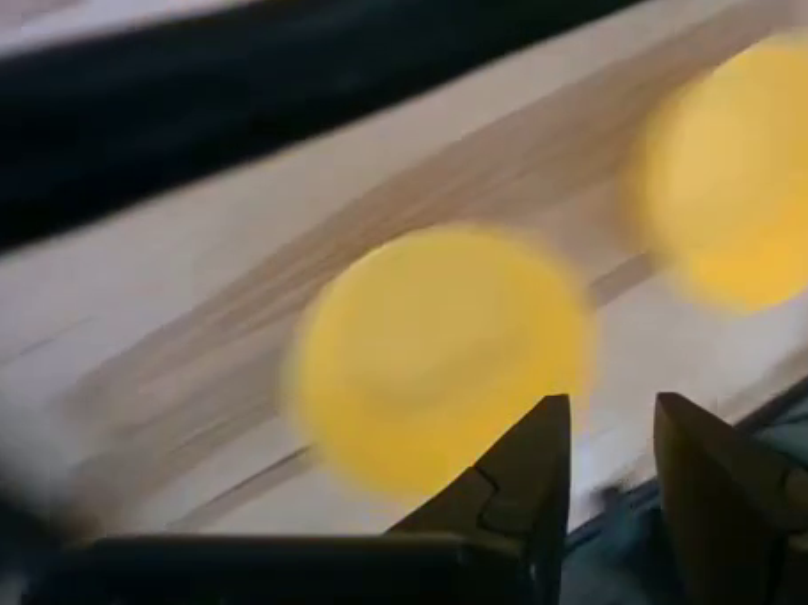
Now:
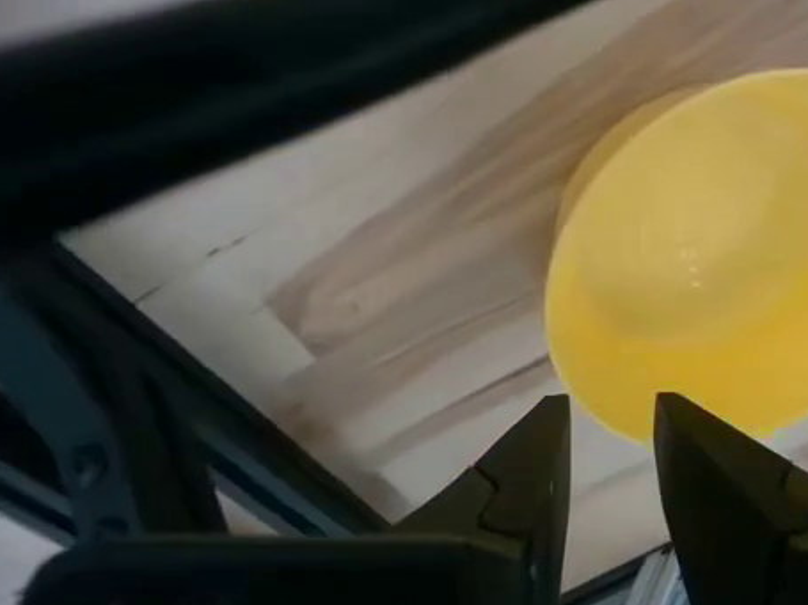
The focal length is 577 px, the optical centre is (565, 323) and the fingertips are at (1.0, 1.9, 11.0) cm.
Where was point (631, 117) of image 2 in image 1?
[369, 255]
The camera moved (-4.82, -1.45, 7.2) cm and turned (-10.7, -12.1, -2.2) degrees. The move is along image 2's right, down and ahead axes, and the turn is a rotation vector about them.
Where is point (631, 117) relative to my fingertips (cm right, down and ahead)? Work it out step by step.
Match in image 1: (369, 255)
Lens distortion: small
Corrected for the turn = (369, 255) rotated by (10.7, 12.1, 2.2) degrees = (498, 142)
Disparity in x = 498 - 631 = -133 px
Pixels from centre = 498 - 565 = -67 px
Depth = (focal length × move right - pixels from centre × move ahead) / disparity = (577 × (-4.82) - (-67) × 7.2) / (-133) = (-2781.14 - (-482.4)) / (-133) = -2298.74 / (-133) = 17.3 cm
Right of the camera = (x - centre x) × depth / focal length = (631 - 565) × 17.3 / 577 = 2.0 cm
Down from the camera = (y - centre y) × depth / focal length = (117 - 323) × 17.3 / 577 = -6.2 cm
From the fingertips = (right, down, depth) - fingertips = (2.0, -6.2, 17.3) - (1.0, 1.9, 11.0) = (1.0, -8.1, 6.3) cm
Between the fingers? no
